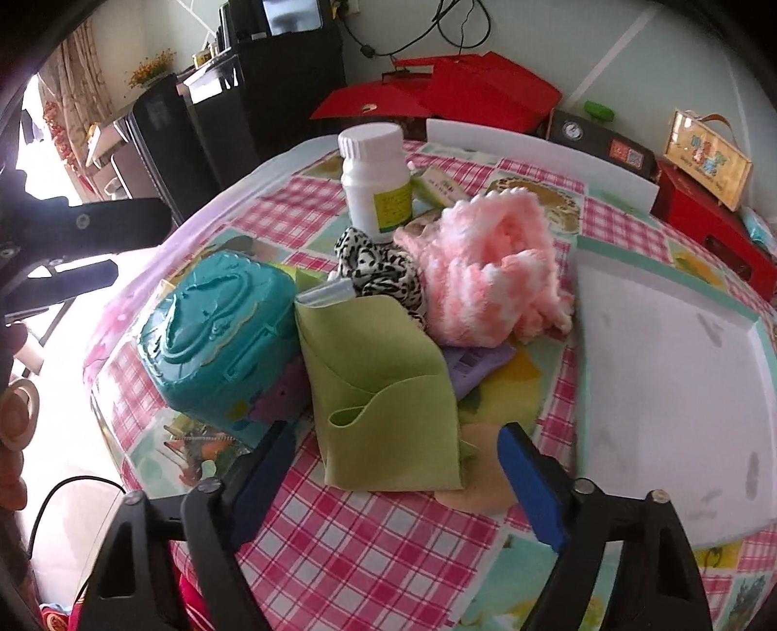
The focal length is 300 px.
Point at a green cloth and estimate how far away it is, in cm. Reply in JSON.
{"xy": [384, 399], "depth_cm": 11.9}
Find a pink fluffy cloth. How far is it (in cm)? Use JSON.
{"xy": [486, 296], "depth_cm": 12.6}
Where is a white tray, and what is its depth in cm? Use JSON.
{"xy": [640, 371], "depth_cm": 15.9}
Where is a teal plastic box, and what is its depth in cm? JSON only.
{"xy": [219, 344], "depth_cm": 10.3}
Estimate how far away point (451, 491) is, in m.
0.130
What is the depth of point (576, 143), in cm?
31.4
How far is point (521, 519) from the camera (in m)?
0.127
